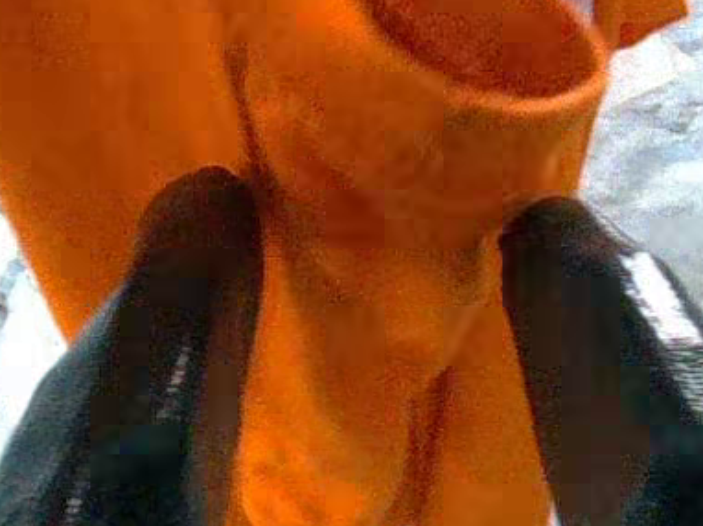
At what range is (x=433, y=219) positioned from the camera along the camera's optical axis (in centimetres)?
8.5

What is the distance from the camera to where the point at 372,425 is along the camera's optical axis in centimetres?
11.7

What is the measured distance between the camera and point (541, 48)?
0.256ft

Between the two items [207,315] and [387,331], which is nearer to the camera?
[207,315]

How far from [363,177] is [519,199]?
0.061 feet

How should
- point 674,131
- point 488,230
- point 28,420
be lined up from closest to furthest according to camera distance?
point 28,420
point 488,230
point 674,131

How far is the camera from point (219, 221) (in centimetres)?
8.0

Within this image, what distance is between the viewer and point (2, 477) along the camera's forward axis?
6.5cm

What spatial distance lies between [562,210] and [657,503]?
3.2cm

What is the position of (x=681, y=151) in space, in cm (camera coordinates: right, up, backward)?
(42.9, 14.5, -96.5)

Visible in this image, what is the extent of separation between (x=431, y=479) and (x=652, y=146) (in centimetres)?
93.0

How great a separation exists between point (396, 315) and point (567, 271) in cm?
2.8

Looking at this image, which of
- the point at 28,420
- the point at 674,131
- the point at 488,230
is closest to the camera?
the point at 28,420

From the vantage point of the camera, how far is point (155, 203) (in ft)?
0.271

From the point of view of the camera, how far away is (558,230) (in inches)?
3.16

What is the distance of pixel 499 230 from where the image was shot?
0.291 ft

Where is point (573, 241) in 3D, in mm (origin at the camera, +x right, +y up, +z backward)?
(23, 2, -78)

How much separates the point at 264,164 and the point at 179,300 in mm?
25

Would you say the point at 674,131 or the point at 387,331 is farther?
the point at 674,131

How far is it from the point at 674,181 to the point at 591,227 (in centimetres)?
94.8

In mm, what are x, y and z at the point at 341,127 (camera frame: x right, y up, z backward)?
(-1, 13, -73)

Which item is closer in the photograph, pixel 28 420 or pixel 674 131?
pixel 28 420

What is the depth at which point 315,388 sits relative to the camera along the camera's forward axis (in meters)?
0.112
